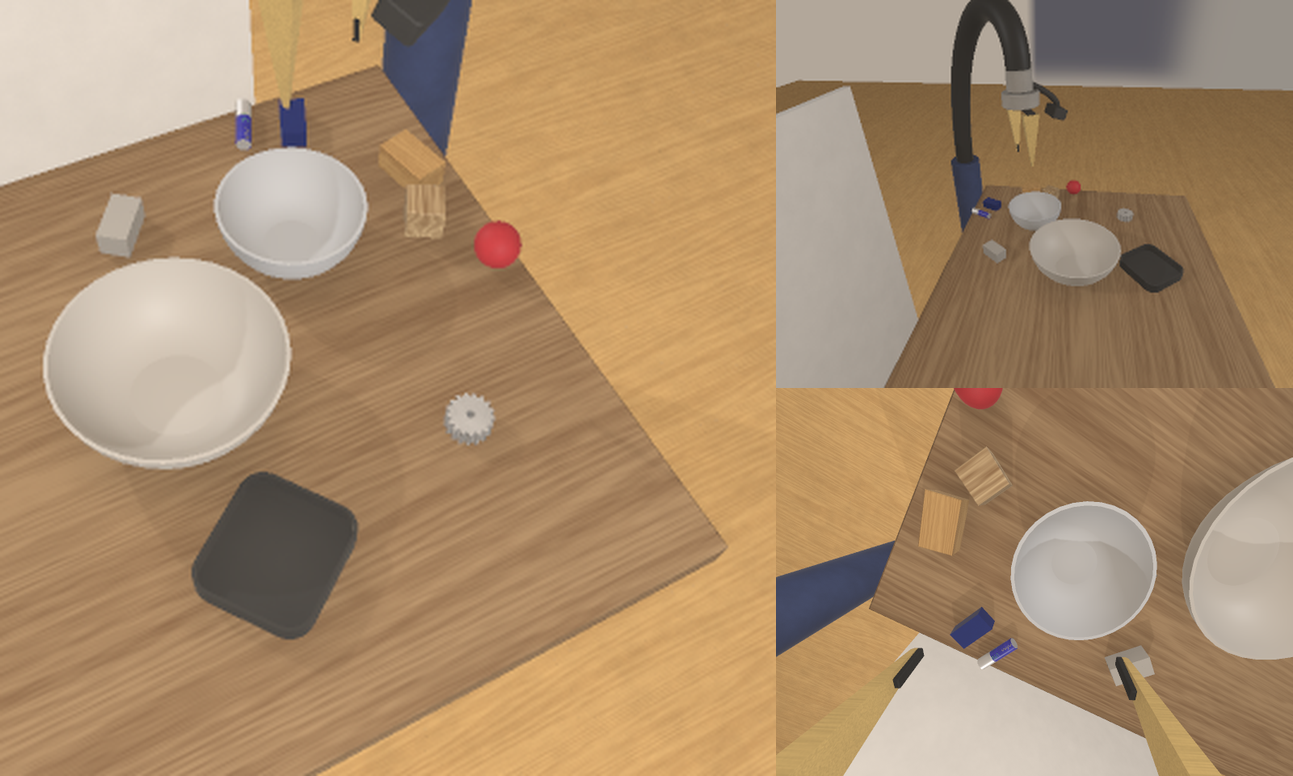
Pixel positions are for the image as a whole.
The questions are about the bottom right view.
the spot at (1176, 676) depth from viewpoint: 30 cm
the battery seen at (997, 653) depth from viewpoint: 27 cm
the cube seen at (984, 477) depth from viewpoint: 19 cm
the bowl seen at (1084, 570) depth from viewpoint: 25 cm
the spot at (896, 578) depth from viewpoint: 26 cm
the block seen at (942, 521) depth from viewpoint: 21 cm
